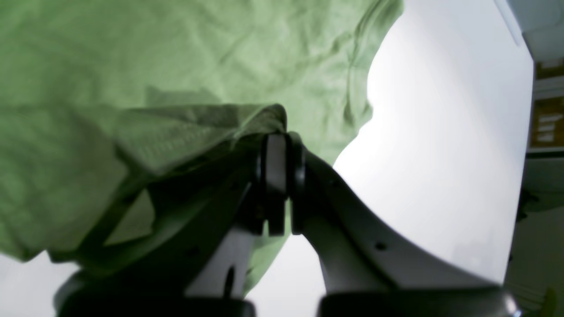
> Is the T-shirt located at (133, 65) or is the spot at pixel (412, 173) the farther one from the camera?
I'd go with the spot at pixel (412, 173).
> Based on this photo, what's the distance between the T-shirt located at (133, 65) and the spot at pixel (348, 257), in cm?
Close to 15.3 cm.
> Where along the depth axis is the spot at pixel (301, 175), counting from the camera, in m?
Approximately 0.090 m.
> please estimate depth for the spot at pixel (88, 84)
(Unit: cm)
I'd say 12.9 cm.
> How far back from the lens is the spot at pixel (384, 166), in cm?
Estimated at 27.0 cm.
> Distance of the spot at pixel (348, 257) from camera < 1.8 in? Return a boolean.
false
